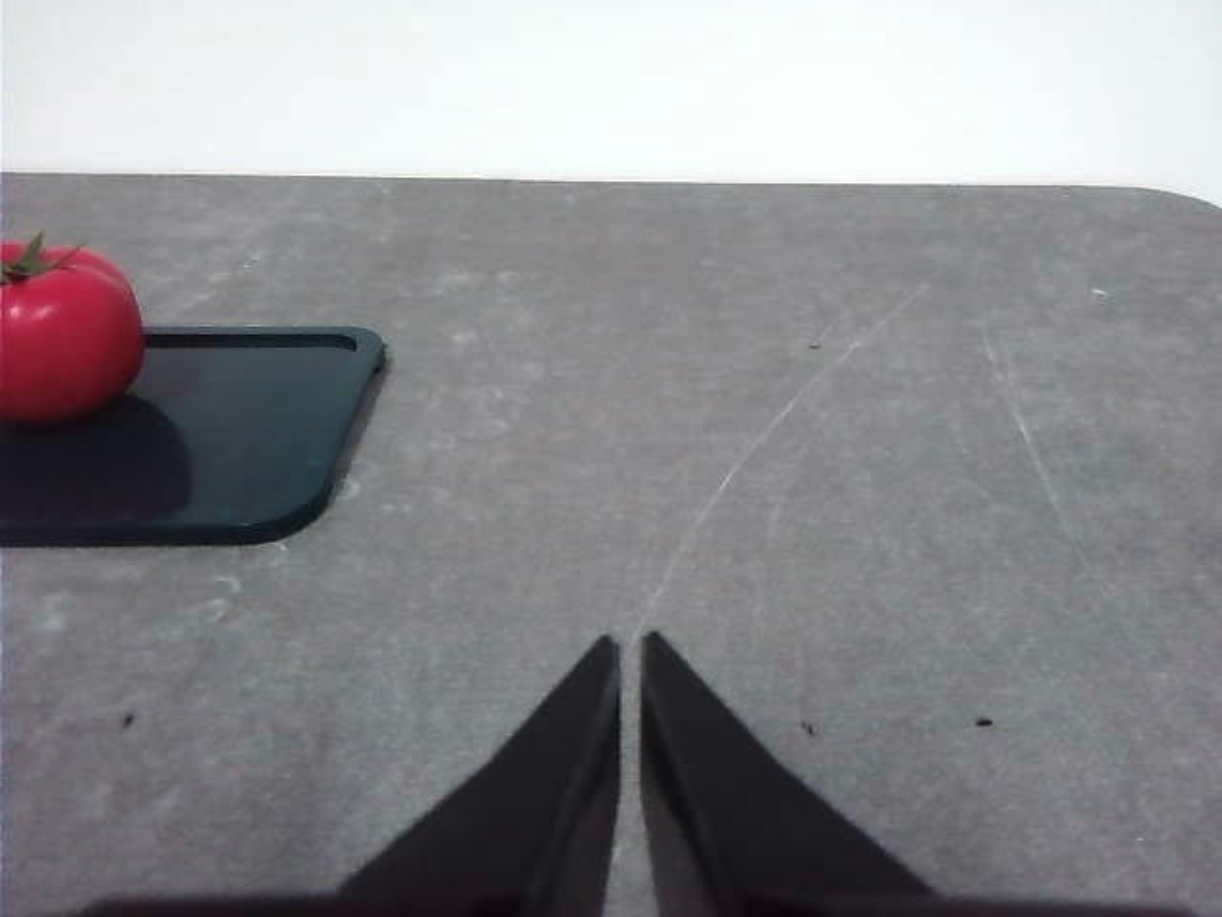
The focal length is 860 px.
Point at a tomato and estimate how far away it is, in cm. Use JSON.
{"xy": [69, 314], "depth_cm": 33.5}
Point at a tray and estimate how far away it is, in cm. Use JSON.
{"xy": [218, 449], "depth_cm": 35.2}
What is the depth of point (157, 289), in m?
0.492
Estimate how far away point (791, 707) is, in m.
0.259
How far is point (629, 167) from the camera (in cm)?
67.9
